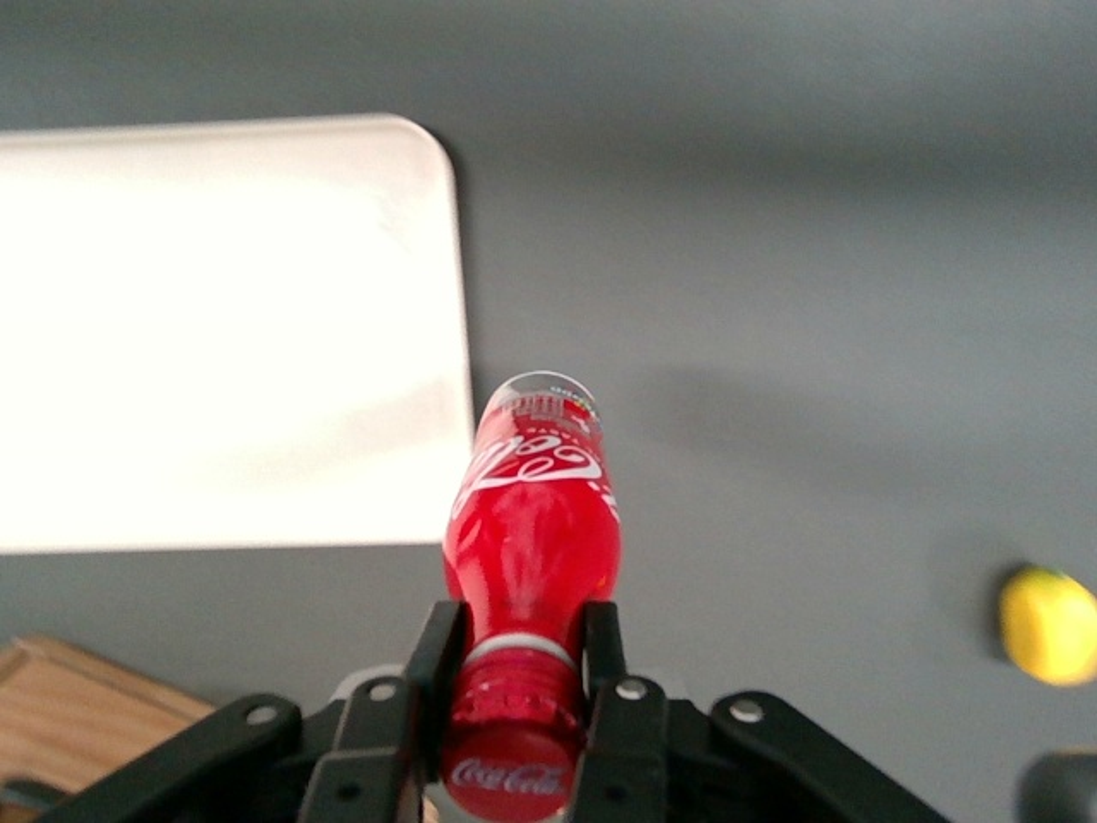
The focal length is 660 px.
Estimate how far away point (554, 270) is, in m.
0.401
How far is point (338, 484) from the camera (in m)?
0.442
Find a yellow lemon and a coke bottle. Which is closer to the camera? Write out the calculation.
Yellow lemon: at (1048, 624), depth ≈ 42.7 cm
Coke bottle: at (533, 515), depth ≈ 16.3 cm
Depths: 16.3 < 42.7
Closer to the camera: coke bottle
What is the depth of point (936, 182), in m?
0.385
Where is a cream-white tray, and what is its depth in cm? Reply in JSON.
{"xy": [223, 326], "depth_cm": 41.2}
